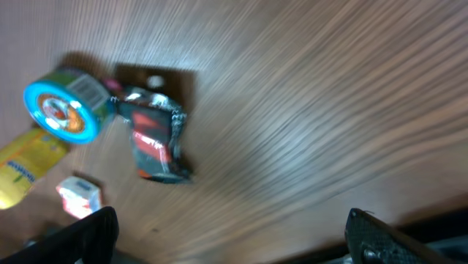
Input: Before grasping the teal-lidded can at (69, 105), does the gripper need to go left?
Output: yes
Input: Distance of the small printed barcode at (85, 87) from the gripper fingertips?
Output: 19.8 centimetres
Input: How far forward along the approach axis does the yellow bottle at (36, 150) sit relative to the gripper's fingertips?
Output: 17.4 centimetres
Input: After going 21 centimetres forward, am I still short of the teal-lidded can at (69, 105)?
Output: no
Input: How far left/right must the TCP travel to sit in line with the yellow bottle at (36, 150)?
Output: 23.6 centimetres to the left
